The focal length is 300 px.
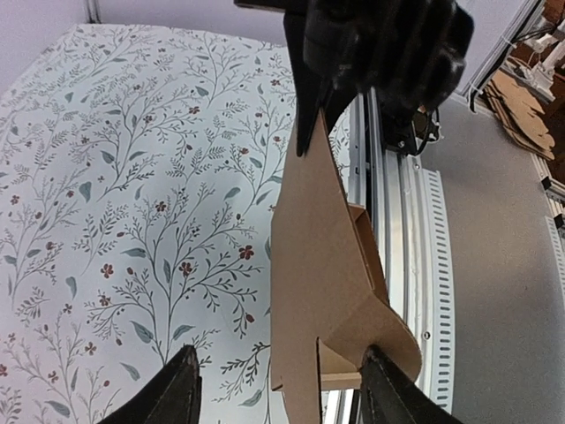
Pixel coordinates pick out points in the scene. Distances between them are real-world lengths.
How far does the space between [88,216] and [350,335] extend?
361 millimetres

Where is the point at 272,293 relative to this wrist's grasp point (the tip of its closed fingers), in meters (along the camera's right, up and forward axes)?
(-0.008, -0.037, 0.212)

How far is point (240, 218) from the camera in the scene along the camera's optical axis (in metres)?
0.373

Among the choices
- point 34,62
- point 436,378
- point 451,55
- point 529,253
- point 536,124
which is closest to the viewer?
point 451,55

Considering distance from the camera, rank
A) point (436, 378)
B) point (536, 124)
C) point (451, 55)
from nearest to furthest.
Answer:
point (451, 55) < point (436, 378) < point (536, 124)

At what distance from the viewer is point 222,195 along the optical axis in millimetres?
384

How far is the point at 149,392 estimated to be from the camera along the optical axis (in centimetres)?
6.2

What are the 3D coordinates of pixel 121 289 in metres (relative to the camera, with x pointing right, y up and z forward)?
(-0.180, -0.093, 0.301)

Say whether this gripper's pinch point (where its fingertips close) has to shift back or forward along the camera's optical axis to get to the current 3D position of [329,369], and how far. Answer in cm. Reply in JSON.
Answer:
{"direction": "forward", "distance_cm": 13.3}

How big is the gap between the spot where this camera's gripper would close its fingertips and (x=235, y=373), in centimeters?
22.9

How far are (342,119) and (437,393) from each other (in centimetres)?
44.8

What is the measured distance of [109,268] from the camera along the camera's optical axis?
1.011ft

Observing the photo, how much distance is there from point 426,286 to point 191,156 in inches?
14.65

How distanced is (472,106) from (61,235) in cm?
88.2

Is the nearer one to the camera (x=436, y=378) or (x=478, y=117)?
(x=436, y=378)

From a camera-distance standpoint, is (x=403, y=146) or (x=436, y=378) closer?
(x=436, y=378)

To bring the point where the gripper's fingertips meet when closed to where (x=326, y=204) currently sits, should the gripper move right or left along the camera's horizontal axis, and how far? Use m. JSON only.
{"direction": "right", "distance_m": 0.019}

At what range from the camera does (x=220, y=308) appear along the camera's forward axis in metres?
0.313

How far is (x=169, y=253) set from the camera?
333 millimetres

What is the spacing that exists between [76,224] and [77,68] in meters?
0.365

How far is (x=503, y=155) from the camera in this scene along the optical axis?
56.7cm

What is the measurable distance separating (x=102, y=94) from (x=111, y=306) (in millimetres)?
368

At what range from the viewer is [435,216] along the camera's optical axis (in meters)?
0.430

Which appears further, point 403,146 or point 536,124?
point 536,124

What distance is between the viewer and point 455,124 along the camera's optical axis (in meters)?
0.575

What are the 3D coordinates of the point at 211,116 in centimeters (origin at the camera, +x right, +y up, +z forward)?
(-10.8, 14.3, 45.2)

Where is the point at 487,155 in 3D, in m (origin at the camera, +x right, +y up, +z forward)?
(0.456, 0.114, 0.548)
